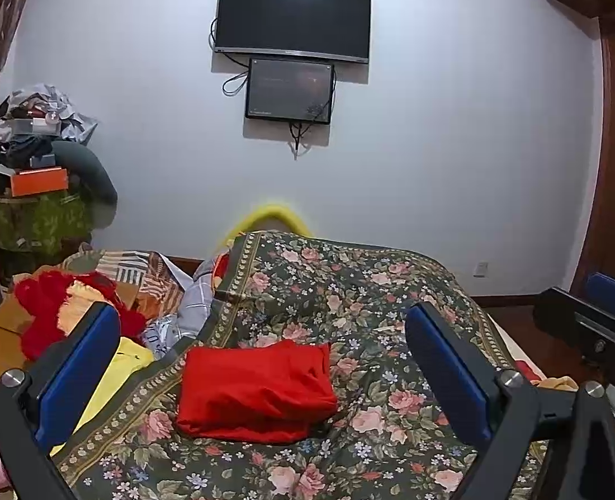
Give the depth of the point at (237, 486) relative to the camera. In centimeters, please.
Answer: About 33.9 centimeters.
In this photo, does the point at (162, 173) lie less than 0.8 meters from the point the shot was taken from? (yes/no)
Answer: No.
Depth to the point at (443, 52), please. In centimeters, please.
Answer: About 143.1 centimeters.
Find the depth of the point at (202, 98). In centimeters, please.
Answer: About 143.4 centimeters.
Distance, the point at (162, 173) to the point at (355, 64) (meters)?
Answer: About 1.079 meters.
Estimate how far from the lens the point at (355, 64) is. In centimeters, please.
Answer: About 143.3 centimeters.
